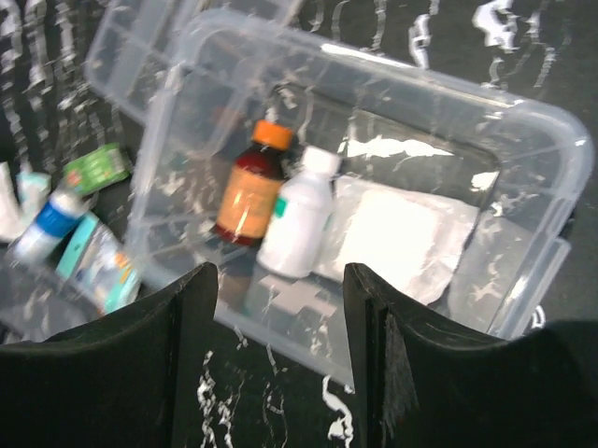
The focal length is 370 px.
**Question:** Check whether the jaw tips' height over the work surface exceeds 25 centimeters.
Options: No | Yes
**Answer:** No

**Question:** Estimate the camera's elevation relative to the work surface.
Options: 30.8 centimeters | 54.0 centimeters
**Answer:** 30.8 centimeters

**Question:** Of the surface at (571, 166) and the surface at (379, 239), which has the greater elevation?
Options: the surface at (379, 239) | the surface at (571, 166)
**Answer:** the surface at (571, 166)

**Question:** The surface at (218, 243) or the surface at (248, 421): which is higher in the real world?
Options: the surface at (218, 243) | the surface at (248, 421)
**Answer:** the surface at (218, 243)

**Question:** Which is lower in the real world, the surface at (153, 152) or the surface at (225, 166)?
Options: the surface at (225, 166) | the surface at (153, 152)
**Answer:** the surface at (225, 166)

